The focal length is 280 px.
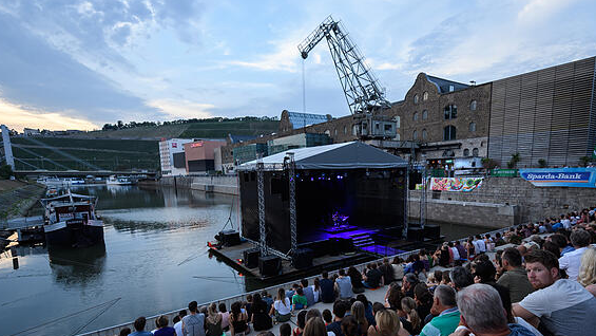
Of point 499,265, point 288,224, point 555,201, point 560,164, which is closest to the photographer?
point 499,265

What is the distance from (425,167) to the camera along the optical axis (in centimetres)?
1319

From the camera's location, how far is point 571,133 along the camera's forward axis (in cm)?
1811

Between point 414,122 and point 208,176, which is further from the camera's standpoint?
point 208,176

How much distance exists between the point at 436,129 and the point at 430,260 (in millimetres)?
22504

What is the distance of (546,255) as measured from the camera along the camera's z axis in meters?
2.14

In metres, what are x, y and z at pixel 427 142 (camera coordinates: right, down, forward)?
(13.78, -2.68, 28.07)

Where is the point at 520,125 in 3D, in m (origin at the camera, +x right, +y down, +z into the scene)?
(18.04, -3.43, 20.85)

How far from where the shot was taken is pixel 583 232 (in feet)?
12.0

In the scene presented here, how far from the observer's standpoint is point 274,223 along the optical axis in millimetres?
12255

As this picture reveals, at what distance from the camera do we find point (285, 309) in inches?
243

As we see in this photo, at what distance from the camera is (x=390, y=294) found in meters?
4.18

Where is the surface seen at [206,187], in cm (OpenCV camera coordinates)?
(-1764, 397, 5731)

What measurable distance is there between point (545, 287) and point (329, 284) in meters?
5.21

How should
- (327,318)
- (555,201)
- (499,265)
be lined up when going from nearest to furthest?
(327,318)
(499,265)
(555,201)

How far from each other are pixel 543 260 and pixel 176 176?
8024 cm

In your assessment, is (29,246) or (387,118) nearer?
(29,246)

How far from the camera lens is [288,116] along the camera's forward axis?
5251cm

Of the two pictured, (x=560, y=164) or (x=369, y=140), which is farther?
(x=369, y=140)

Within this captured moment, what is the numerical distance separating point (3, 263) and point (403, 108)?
109 ft

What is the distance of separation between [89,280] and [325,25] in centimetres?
3007

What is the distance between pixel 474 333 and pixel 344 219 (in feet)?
48.2

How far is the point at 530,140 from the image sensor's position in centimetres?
2030
